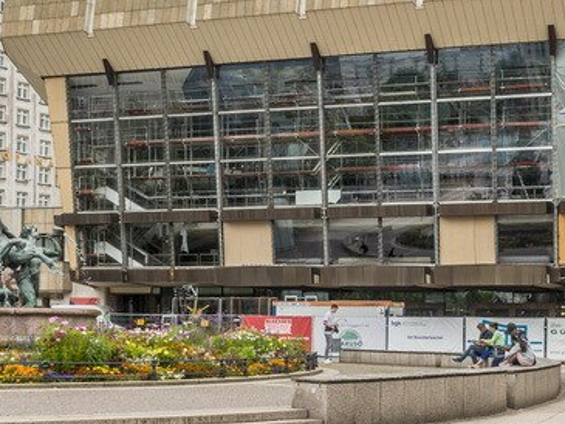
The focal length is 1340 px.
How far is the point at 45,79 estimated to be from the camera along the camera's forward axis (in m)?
69.6

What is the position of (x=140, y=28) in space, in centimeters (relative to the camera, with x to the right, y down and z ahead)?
(-689, -888, 6451)

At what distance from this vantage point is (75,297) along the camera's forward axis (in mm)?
61164

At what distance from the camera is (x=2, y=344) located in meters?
19.9

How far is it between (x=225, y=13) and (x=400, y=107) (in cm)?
941

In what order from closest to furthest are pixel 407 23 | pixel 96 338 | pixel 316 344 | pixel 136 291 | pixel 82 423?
pixel 82 423
pixel 96 338
pixel 316 344
pixel 407 23
pixel 136 291

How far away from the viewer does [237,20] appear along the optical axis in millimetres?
62550

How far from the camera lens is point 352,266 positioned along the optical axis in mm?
64450

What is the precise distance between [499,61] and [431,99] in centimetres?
371

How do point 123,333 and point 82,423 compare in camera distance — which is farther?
point 123,333

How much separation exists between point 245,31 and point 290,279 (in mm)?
12200

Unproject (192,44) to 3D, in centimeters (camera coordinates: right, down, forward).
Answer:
(-436, -816, 6478)

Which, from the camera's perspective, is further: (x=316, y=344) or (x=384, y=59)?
(x=384, y=59)

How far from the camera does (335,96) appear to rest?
6438 centimetres

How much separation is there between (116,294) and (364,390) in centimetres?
5525

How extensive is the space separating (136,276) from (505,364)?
1749 inches

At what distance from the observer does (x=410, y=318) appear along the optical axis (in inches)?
1733

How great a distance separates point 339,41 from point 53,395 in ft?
152

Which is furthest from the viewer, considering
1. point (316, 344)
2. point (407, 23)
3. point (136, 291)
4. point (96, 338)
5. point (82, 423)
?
point (136, 291)

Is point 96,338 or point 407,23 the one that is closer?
point 96,338

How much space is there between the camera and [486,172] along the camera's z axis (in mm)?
62301

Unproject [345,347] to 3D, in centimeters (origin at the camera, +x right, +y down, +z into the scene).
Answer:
(203, 431, 4321)

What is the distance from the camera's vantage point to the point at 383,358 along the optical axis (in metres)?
35.0
